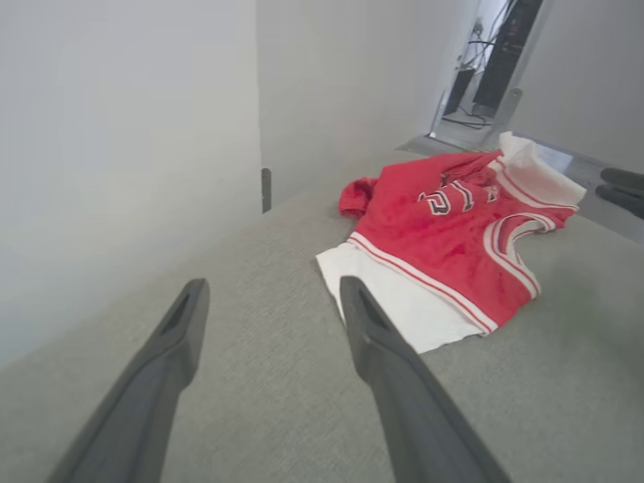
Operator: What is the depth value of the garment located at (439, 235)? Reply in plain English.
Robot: The z-distance from the camera to the garment located at (439, 235) is 39.3 centimetres.
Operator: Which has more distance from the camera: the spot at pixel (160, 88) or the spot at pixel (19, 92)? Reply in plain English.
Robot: Between the spot at pixel (19, 92) and the spot at pixel (160, 88), the object deeper in the scene is the spot at pixel (160, 88).
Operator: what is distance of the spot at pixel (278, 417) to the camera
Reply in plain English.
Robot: The spot at pixel (278, 417) has a depth from the camera of 23.8 centimetres.
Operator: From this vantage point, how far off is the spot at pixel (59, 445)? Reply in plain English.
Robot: The distance from the camera to the spot at pixel (59, 445) comes out to 20.2 centimetres.
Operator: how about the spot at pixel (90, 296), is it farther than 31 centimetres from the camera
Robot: Yes.
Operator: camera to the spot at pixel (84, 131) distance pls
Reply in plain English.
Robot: The depth of the spot at pixel (84, 131) is 36.9 centimetres.
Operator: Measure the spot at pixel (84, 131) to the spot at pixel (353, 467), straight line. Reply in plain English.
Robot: From the spot at pixel (84, 131) to the spot at pixel (353, 467) it is 45.3 centimetres.
